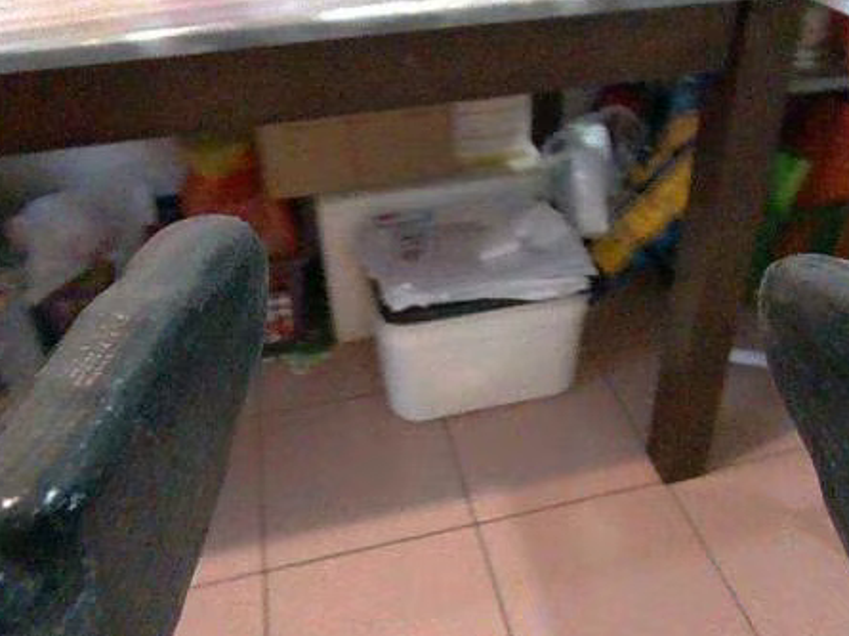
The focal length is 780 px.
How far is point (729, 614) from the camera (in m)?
0.92
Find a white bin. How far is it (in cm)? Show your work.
Pixel: (430, 356)
Endpoints: (382, 371), (577, 348)
Apparent size = sqrt((577 - 382)^2 + (371 - 348)^2) = 196 px
Actual size: about 29.1 cm
Depth = focal length * actual size / apparent size = 780 * 29.1 / 196 = 115.8 cm
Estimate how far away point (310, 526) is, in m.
1.02
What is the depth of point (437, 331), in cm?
106.4
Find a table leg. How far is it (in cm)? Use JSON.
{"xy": [743, 106], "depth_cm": 77.6}
